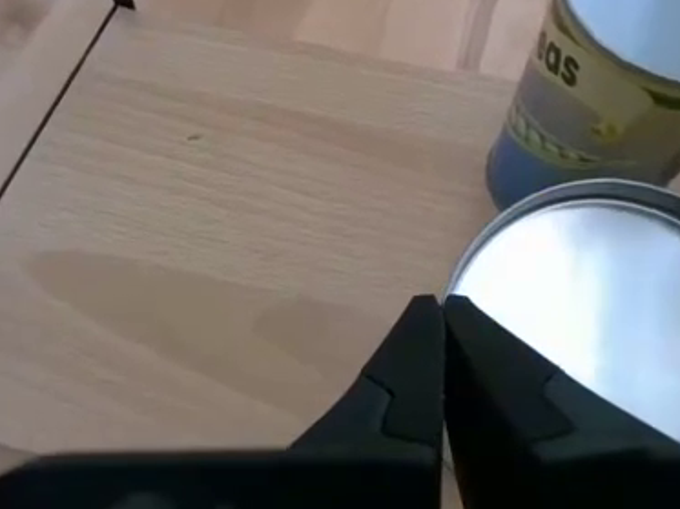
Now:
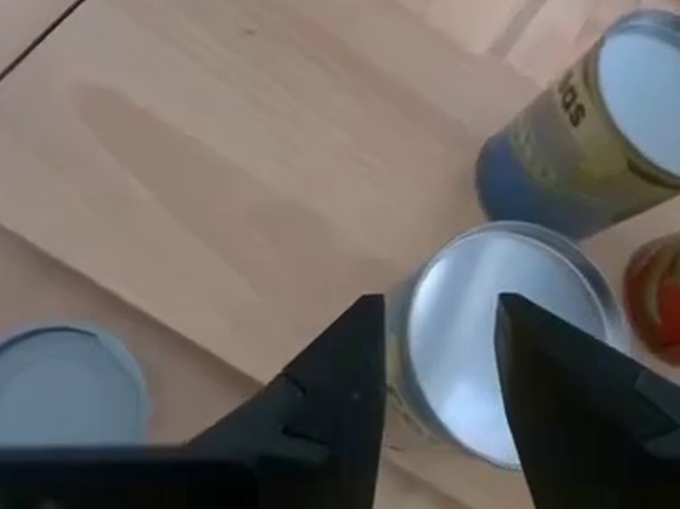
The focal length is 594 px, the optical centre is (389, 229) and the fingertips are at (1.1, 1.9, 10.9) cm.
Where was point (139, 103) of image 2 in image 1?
[96, 250]
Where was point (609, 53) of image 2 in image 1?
out of view
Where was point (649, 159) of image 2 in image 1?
[678, 81]
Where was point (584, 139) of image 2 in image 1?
[589, 94]
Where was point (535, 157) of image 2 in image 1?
[544, 140]
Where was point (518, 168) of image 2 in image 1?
[532, 161]
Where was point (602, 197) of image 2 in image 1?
[640, 156]
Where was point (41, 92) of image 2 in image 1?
out of view
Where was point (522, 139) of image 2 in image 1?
[522, 128]
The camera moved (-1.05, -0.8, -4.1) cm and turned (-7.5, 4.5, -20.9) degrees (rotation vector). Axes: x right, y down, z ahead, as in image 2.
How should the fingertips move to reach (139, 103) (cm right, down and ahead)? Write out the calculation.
In image 1: (96, 250)
Lens distortion: small
Corrected for the turn = (96, 250) rotated by (7.5, -4.5, 20.9) degrees = (58, 52)
Disparity in x = 58 - 139 = -81 px
Pixels from centre = 58 - 389 = -331 px
Depth = (focal length * move right - pixels from centre * move ahead) / disparity = (594 * (-1.05) - (-331) * (-4.1)) / (-81) = (-623.7 - 1357.1) / (-81) = -1980.8 / (-81) = 24.5 cm
Right of the camera = (x - centre x) * depth / focal length = (139 - 389) * 24.5 / 594 = -10.3 cm
Down from the camera = (y - centre y) * depth / focal length = (103 - 229) * 24.5 / 594 = -5.2 cm
Offset = (right, down, depth) - fingertips = (-10.3, -5.2, 24.5) - (1.1, 1.9, 10.9) = (-11.4, -7.1, 13.6) cm
Between the fingers? no
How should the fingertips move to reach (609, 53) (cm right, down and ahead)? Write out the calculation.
In image 1: out of view, so can't triangulate
Estimated depth: about 20.5 cm
Right of the camera = (x - centre x) * depth / focal length = (609 - 389) * 20.5 / 594 = 7.6 cm
Down from the camera = (y - centre y) * depth / focal length = (53 - 229) * 20.5 / 594 = -6.1 cm
Offset = (right, down, depth) - fingertips = (7.6, -6.1, 20.5) - (1.1, 1.9, 10.9) = (6.5, -8.0, 9.6) cm
Between the fingers? no
